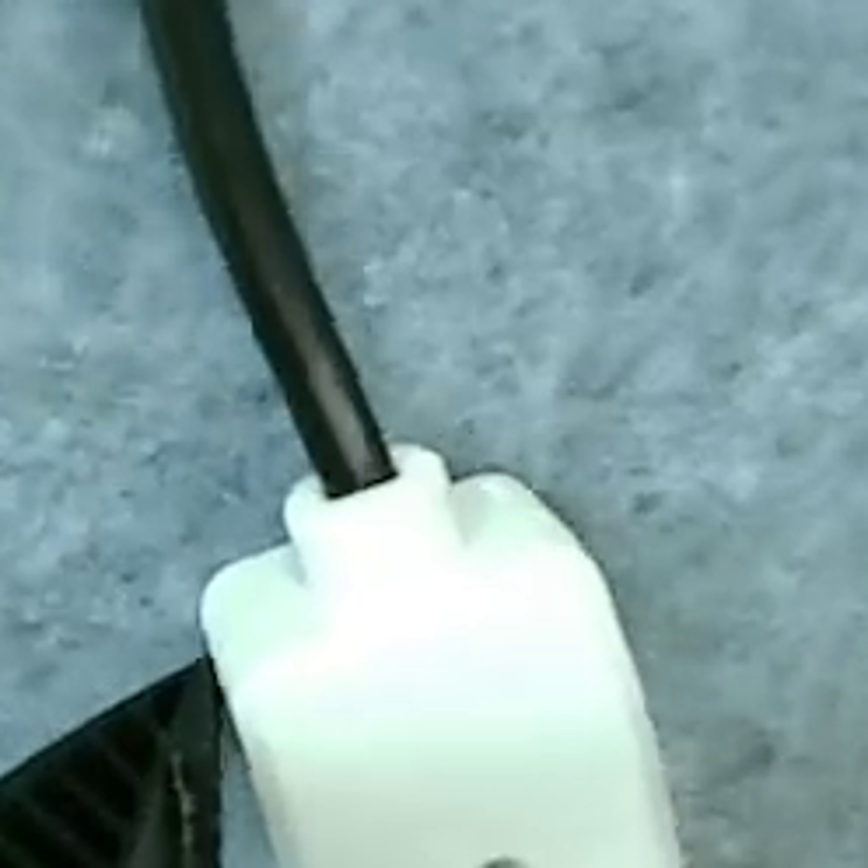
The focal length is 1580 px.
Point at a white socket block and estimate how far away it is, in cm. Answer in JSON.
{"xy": [421, 663], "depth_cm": 10.6}
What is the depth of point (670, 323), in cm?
11.4
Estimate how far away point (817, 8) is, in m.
0.101
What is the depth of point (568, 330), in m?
0.114
